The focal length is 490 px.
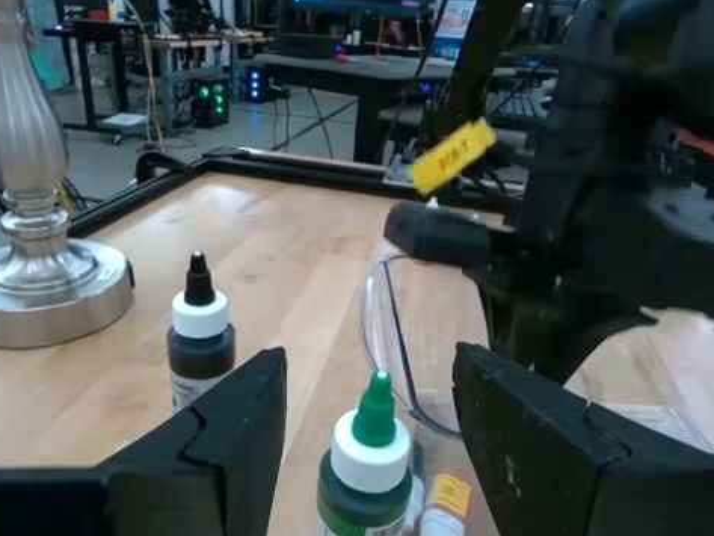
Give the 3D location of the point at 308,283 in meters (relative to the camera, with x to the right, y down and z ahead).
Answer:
(-0.047, 0.014, 0.469)

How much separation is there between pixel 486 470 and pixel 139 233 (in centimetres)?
52.3

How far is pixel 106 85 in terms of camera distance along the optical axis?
3.882m

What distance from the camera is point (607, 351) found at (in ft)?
1.363

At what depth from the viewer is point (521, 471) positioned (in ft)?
0.256

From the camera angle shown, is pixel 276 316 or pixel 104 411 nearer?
pixel 104 411

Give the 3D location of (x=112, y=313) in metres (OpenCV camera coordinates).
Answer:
(-0.194, 0.036, 0.373)

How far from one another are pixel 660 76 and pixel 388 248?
1.328 ft

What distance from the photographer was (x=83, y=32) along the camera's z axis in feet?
11.194

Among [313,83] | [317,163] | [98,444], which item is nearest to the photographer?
[98,444]

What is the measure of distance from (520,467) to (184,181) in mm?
702

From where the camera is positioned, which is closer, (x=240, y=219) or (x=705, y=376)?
(x=705, y=376)

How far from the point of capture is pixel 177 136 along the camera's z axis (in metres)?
3.633

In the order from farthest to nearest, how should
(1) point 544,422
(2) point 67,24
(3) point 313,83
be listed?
1. (2) point 67,24
2. (3) point 313,83
3. (1) point 544,422

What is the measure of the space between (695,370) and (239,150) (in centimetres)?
69.4

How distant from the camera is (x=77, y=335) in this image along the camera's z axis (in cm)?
35.2

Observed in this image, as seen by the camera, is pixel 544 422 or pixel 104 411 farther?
pixel 104 411

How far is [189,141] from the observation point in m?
3.520

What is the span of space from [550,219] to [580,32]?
0.253 feet

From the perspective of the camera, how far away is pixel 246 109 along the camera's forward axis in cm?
472.9

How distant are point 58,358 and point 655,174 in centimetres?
37.2

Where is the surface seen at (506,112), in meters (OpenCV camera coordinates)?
(0.292, -0.307, 0.987)

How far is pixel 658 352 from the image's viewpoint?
422 mm
